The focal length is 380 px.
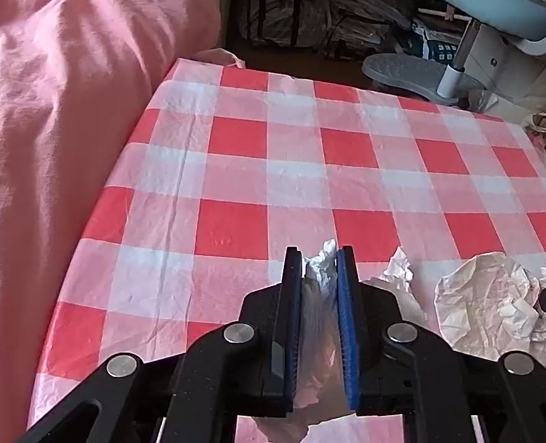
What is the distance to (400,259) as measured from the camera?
288 millimetres

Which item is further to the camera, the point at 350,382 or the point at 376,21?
the point at 376,21

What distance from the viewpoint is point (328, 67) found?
1332 millimetres

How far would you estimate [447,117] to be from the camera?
1.470 ft

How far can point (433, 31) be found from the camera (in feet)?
4.091

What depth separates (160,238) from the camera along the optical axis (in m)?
0.286

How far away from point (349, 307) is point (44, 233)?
0.812 feet

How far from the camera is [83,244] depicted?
267 mm

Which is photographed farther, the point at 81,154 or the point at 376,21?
the point at 376,21

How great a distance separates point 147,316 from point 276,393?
0.643ft

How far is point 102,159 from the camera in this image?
31.8 cm

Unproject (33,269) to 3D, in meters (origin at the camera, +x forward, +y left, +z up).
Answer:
(0.234, 0.172, -0.041)

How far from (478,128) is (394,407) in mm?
471

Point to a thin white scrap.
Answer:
[318, 265]

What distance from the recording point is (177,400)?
64 millimetres

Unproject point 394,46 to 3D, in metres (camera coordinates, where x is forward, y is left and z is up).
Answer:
(1.350, -0.478, 0.692)

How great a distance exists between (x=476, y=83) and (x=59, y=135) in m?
1.144

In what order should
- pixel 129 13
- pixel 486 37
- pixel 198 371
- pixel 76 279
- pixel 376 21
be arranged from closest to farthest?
pixel 198 371
pixel 76 279
pixel 129 13
pixel 486 37
pixel 376 21
